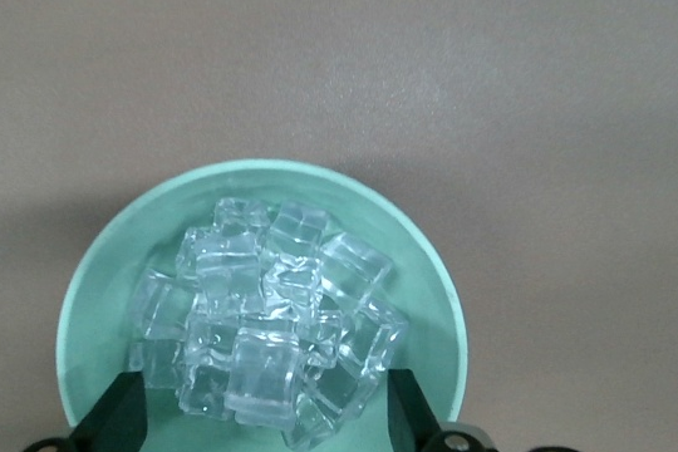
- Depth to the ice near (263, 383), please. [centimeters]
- Approx. 18.4 cm.
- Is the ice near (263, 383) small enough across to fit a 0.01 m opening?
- No.
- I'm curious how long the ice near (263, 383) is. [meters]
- Approx. 0.035 m.
